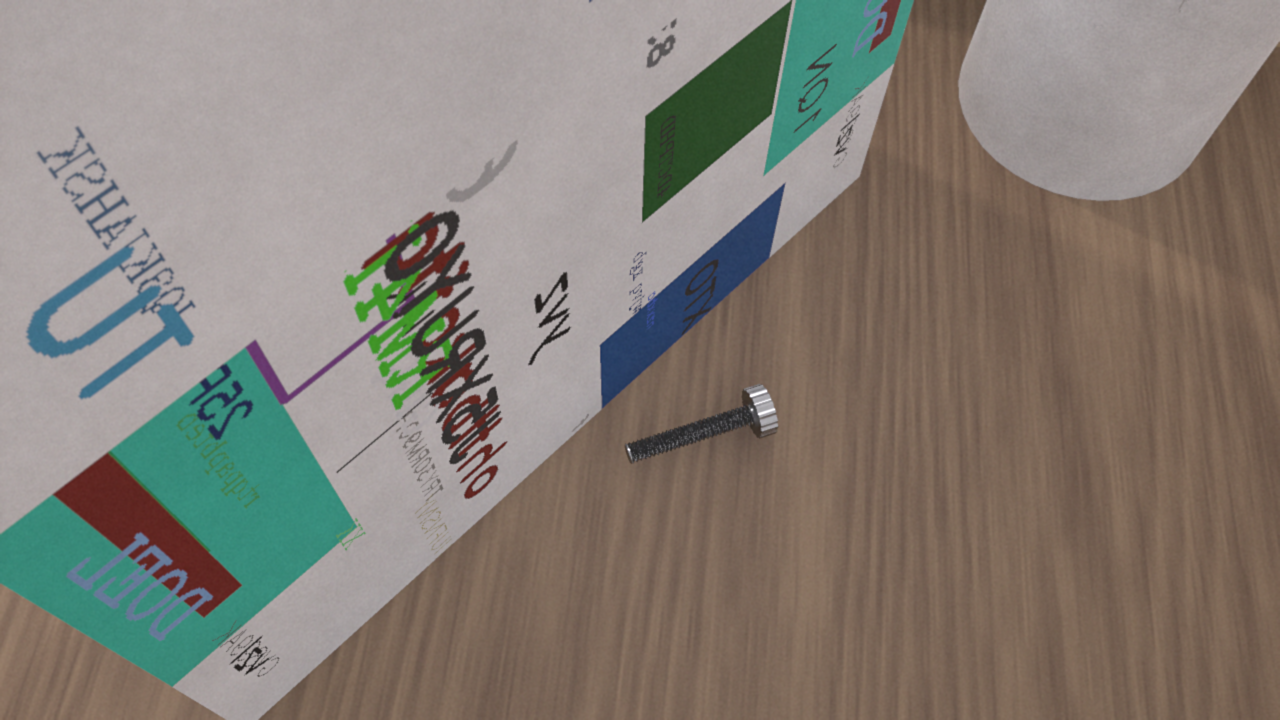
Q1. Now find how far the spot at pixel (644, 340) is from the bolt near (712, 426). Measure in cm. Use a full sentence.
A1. The actual distance between the bolt near (712, 426) and the spot at pixel (644, 340) is close to 2.5cm.

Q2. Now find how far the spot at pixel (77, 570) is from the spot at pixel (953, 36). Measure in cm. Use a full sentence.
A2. The actual distance between the spot at pixel (953, 36) and the spot at pixel (77, 570) is close to 26.7cm.

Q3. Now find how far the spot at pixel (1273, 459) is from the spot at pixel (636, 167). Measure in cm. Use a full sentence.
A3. The actual distance between the spot at pixel (636, 167) and the spot at pixel (1273, 459) is close to 17.3cm.

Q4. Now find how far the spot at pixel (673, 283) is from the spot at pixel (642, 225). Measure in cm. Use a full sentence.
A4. The actual distance between the spot at pixel (642, 225) and the spot at pixel (673, 283) is close to 3.5cm.

